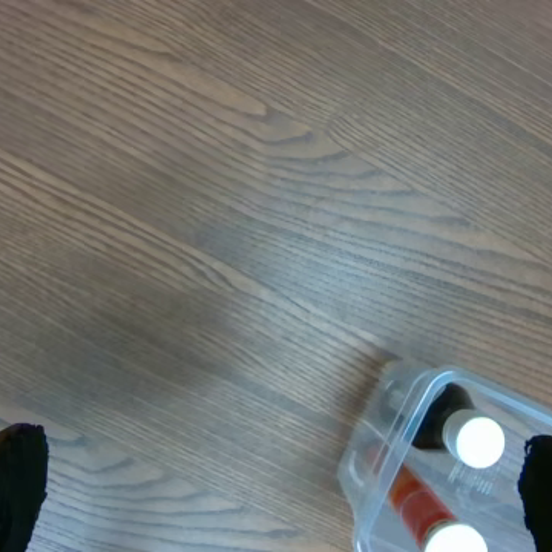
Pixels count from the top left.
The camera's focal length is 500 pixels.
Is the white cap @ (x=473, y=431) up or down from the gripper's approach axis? down
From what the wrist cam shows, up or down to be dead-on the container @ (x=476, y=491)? down
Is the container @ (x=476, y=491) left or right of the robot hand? right
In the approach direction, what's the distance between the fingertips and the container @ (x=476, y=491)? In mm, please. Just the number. 220
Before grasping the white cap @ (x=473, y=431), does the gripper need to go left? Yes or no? no
